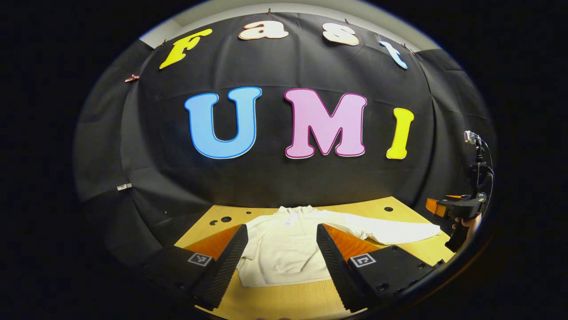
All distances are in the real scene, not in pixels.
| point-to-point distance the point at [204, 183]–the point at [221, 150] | 24.5 cm |
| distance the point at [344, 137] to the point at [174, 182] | 88.8 cm |
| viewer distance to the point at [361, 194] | 66.5 cm |
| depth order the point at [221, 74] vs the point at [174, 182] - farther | the point at [174, 182] |
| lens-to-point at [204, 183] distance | 64.1 cm |
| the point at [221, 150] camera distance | 55.2 cm |
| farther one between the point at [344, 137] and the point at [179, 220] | the point at [179, 220] |
